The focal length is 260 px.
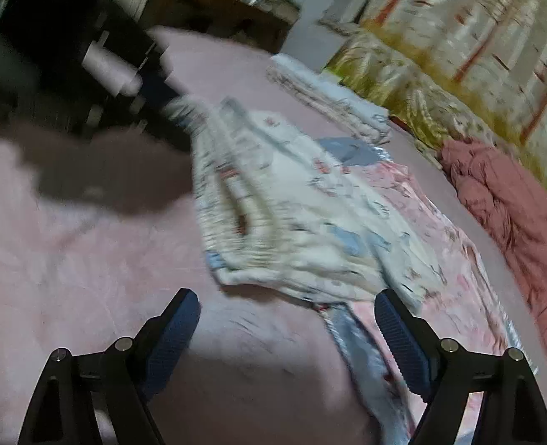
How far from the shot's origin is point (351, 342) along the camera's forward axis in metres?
0.14

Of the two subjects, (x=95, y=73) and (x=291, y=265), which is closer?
(x=95, y=73)

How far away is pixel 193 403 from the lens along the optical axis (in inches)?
3.50

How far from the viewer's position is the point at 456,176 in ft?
2.57

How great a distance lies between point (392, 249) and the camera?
208 millimetres

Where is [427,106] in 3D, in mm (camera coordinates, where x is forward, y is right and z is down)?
(1013, 751, -577)

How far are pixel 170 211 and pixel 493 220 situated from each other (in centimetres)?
96.8

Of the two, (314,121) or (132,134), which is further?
(314,121)

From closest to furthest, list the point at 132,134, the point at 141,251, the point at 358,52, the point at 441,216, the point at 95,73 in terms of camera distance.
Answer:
the point at 95,73
the point at 141,251
the point at 132,134
the point at 441,216
the point at 358,52

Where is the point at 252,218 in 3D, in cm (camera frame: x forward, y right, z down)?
(14.9, -1.2, -0.3)

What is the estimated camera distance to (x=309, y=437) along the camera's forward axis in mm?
95

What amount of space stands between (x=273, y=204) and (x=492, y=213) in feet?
3.01

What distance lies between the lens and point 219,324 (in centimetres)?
12.4

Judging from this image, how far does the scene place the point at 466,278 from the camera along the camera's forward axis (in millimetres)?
311

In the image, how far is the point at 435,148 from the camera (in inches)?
41.77

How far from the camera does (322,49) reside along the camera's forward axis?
1.31 metres

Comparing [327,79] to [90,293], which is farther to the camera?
[327,79]

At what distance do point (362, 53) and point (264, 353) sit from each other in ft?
4.52

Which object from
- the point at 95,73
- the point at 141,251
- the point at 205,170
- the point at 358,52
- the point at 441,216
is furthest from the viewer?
the point at 358,52

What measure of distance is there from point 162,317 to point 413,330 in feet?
0.30

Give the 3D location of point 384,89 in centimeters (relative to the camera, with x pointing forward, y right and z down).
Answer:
(105.3, 53.4, -65.4)

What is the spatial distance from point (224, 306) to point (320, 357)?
62mm

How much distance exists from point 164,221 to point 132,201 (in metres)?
0.03
